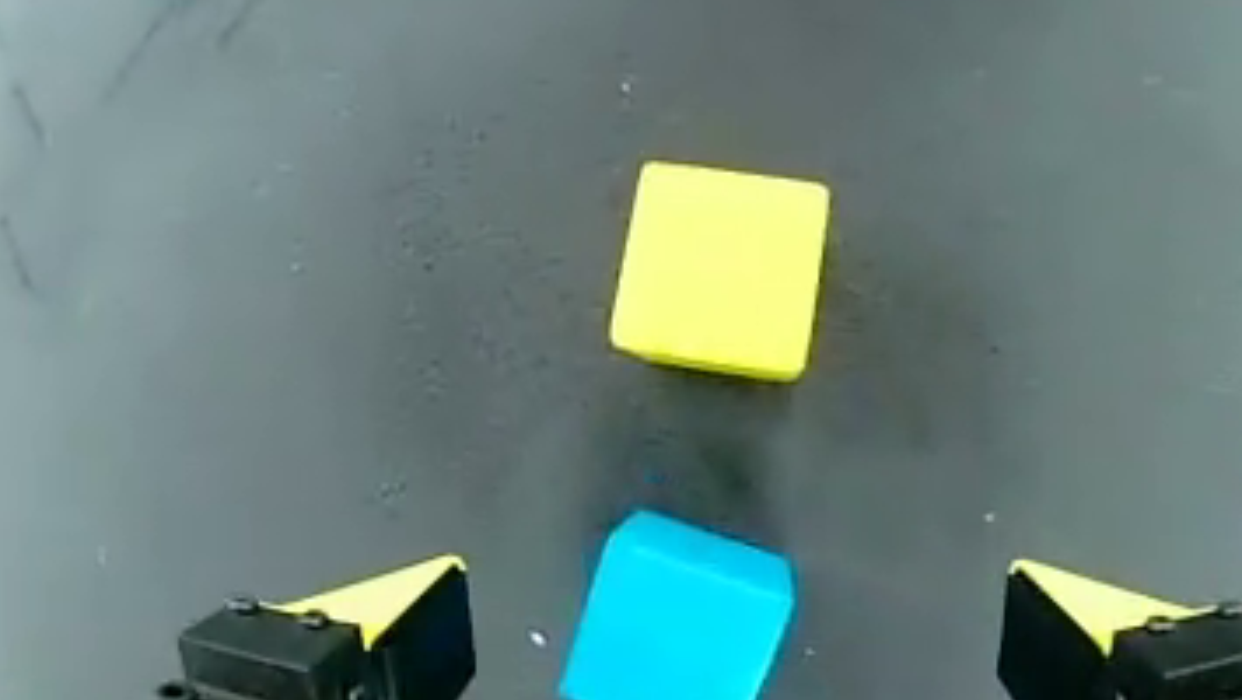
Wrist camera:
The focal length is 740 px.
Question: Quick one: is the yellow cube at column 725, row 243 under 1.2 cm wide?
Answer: No

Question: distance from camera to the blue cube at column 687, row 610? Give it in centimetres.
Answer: 10.3 cm

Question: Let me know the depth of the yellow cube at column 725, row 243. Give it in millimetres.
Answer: 112 mm

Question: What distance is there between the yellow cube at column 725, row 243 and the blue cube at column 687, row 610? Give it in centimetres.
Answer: 5.6 cm

